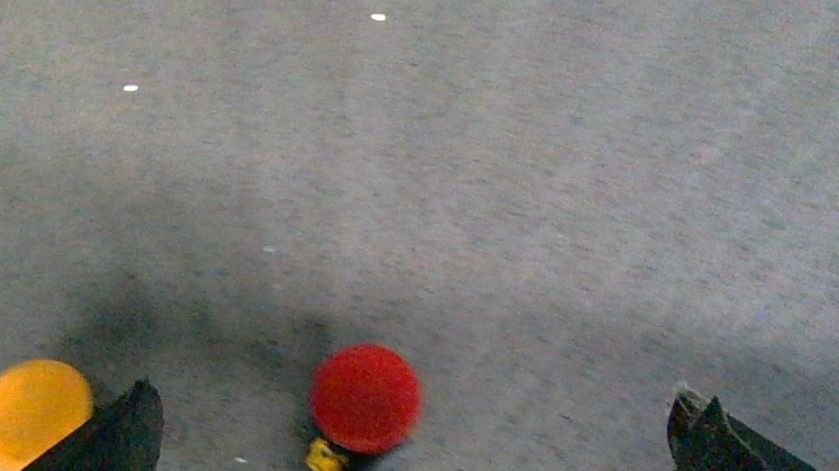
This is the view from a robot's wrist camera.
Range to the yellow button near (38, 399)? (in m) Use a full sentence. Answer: The camera is separated from the yellow button near (38, 399) by 0.214 m.
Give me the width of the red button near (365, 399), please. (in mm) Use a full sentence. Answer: To grasp the red button near (365, 399), the gripper must open about 37 mm.
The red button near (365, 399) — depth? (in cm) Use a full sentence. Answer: The red button near (365, 399) lies at roughly 20.5 cm from the camera.
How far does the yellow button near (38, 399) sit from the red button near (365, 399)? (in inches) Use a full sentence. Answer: Measured point to point, the red button near (365, 399) and the yellow button near (38, 399) are 4.4 in apart.
